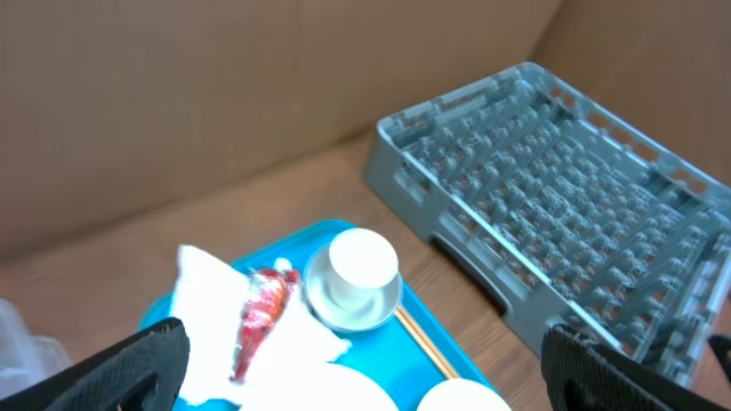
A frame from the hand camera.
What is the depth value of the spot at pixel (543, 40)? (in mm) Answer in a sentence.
In this image, the depth of the spot at pixel (543, 40) is roughly 880 millimetres.

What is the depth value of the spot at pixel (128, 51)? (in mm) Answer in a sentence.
In this image, the depth of the spot at pixel (128, 51) is roughly 351 millimetres.

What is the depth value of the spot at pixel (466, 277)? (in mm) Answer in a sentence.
In this image, the depth of the spot at pixel (466, 277) is roughly 550 millimetres.

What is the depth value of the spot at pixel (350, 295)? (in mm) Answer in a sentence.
In this image, the depth of the spot at pixel (350, 295) is roughly 427 millimetres.

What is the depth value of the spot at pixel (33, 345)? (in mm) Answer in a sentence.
In this image, the depth of the spot at pixel (33, 345) is roughly 375 millimetres.

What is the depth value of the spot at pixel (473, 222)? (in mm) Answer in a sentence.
In this image, the depth of the spot at pixel (473, 222) is roughly 505 millimetres.

